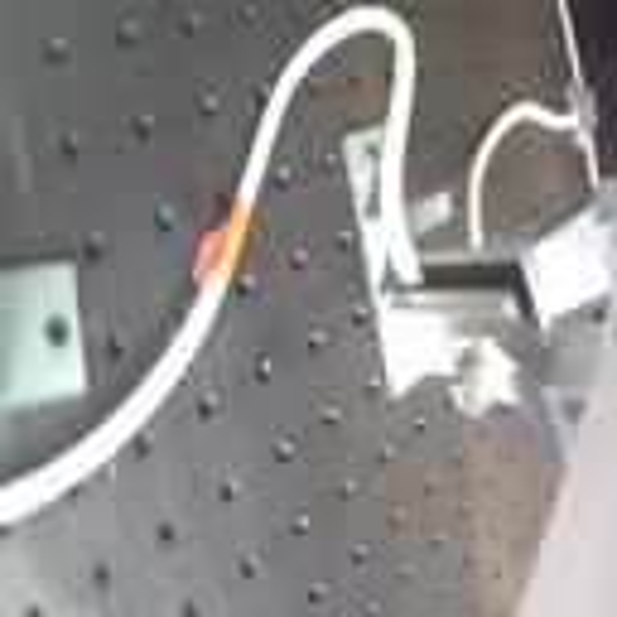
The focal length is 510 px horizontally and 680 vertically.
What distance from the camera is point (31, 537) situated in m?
0.131

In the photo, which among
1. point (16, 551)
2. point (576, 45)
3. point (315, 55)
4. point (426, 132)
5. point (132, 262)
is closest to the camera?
point (16, 551)

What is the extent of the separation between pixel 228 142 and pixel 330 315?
6.4 centimetres

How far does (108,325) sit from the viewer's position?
0.149 meters

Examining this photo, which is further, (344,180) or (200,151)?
(344,180)

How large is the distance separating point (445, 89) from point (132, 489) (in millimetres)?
206

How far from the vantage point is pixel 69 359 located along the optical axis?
13.9 centimetres

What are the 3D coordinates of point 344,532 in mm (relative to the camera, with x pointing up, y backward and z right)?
(-68, -204, 16)

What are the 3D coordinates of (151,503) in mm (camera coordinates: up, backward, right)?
(-46, -155, -49)

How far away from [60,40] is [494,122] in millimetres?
233

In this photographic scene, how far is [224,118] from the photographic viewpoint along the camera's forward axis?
0.173 m

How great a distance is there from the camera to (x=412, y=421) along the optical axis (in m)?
0.229

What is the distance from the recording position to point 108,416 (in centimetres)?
14.8

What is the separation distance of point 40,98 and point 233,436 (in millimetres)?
104

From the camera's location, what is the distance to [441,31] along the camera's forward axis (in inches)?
9.84

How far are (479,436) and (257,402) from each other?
0.140 meters

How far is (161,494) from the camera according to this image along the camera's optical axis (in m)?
0.157

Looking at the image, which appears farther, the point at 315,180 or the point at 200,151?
the point at 315,180

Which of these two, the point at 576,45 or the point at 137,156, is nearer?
the point at 137,156

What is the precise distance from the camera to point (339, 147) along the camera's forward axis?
205 mm

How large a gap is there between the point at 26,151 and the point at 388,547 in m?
0.186

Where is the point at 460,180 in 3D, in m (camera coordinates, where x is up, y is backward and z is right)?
(0.051, -0.255, 0.080)

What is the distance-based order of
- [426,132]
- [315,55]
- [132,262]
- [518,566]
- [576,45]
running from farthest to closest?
[576,45] → [518,566] → [426,132] → [315,55] → [132,262]
